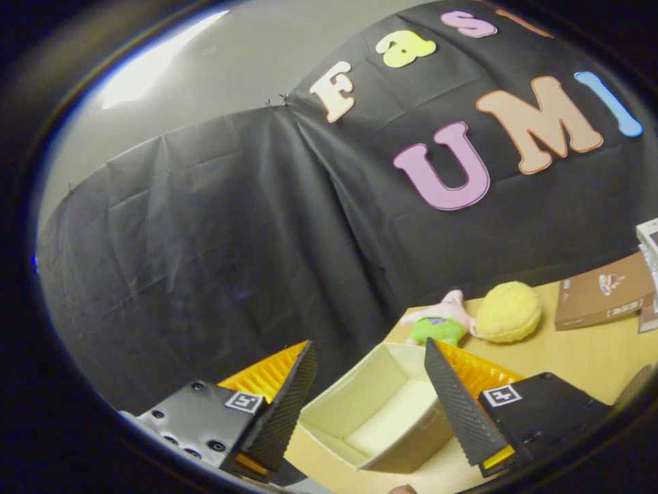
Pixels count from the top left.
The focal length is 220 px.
Out of the small pink plush toy located at 438,320 and the point at 375,136, the one further from the camera is the point at 375,136.
The yellow plush ball located at 508,311 appears at a camera distance of 0.326 m.
The depth offset of the point at 227,155 relative to the open storage box located at 373,411 is 0.540 m.
The camera sees the point at 337,260 at a depth of 0.910 m.
